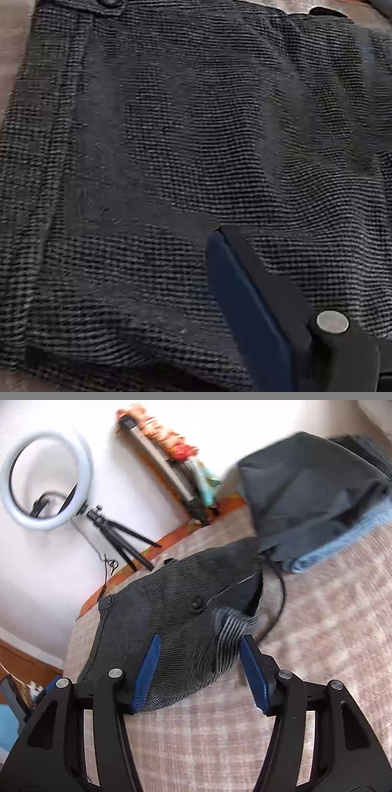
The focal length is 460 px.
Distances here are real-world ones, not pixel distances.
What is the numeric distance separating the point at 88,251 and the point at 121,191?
0.127 feet

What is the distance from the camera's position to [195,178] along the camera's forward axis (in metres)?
0.233

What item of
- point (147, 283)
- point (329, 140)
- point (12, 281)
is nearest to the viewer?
point (12, 281)

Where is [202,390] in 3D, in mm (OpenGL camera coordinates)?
(7, -78, -173)

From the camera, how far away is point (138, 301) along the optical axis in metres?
0.176

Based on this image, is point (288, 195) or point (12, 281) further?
point (288, 195)

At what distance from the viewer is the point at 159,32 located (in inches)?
11.06

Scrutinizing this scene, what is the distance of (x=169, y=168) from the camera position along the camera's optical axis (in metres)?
0.232

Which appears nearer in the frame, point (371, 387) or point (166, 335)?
point (371, 387)

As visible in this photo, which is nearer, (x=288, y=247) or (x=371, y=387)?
(x=371, y=387)

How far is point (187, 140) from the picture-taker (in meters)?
0.245

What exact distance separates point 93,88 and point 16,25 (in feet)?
0.305

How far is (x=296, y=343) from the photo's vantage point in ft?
0.265

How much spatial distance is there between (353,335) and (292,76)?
25.1 cm

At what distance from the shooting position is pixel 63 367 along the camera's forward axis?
162mm

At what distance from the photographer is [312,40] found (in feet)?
1.066

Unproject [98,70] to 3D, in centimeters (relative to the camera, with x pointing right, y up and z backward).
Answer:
(-5.5, 7.2, -25.2)

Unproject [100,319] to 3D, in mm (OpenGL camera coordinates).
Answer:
(-31, -44, -154)

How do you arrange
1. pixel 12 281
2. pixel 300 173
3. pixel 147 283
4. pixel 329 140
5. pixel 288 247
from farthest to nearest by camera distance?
1. pixel 329 140
2. pixel 300 173
3. pixel 288 247
4. pixel 147 283
5. pixel 12 281

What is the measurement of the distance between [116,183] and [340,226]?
0.118 metres

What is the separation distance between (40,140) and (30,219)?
1.89 inches

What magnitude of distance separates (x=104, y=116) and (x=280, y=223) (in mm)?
108

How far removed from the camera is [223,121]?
0.256m
